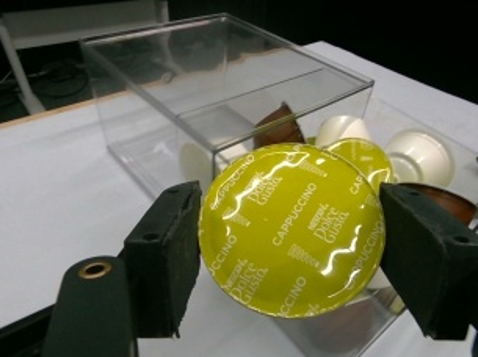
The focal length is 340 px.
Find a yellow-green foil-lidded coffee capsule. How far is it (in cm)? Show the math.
Position in the image: (290, 234)
Edges: (292, 144), (292, 317)
Apparent span = 317 - 144 = 173 px
Actual span: about 4.7 cm
Distance from the camera = focal length * actual span / apparent span = 340 * 4.7 / 173 = 9.2 cm
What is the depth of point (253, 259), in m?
0.087
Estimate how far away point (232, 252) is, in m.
0.088
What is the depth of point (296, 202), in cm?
9.1
